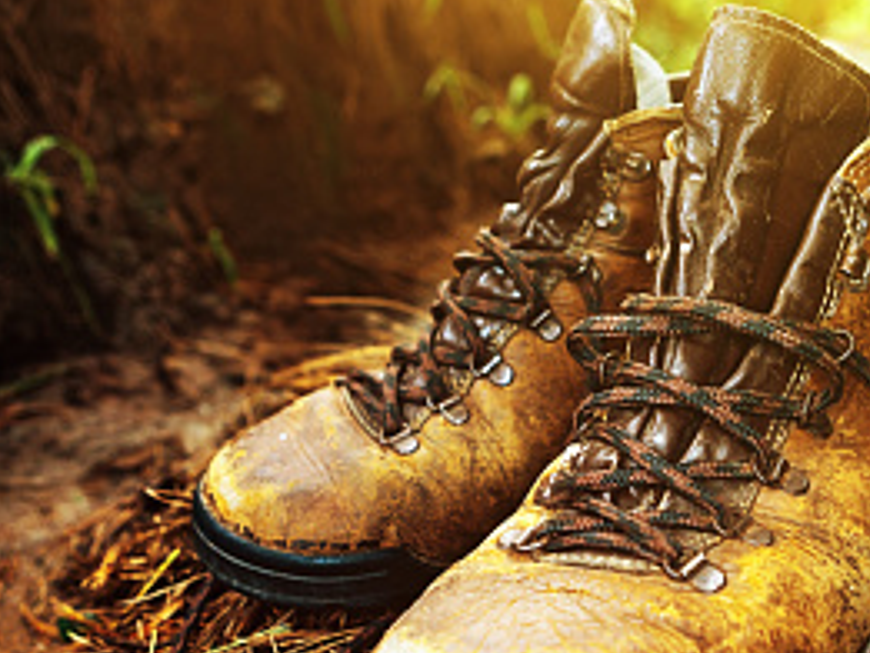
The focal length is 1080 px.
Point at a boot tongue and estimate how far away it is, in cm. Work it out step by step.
Position in the image: (748, 198)
Edges: (681, 461), (791, 24)
Span in the image = √((791 − 681)² + (461 − 24)²) = 451 px
Physical span ≈ 13.0 cm
Distance = focal length × physical span / span in the image = 1080 × 13.0 / 451 = 31.1 cm
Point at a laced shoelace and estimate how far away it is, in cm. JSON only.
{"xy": [765, 464], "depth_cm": 30.8}
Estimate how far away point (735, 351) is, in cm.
31.6
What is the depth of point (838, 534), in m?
0.302
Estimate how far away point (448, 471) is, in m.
0.366
